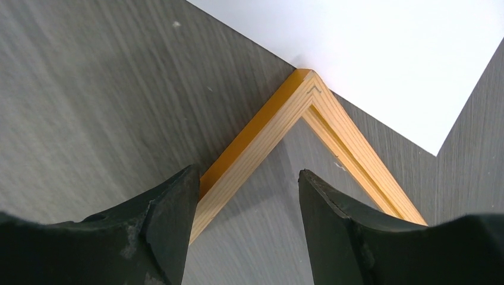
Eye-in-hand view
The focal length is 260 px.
- Is it a move to the right to line the TCP up with the white sheet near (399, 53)?
(A) No (B) Yes
- (B)
- Give the along-axis distance from the fingertip plane to the white sheet.
(A) 10 cm (B) 15 cm
- (A)
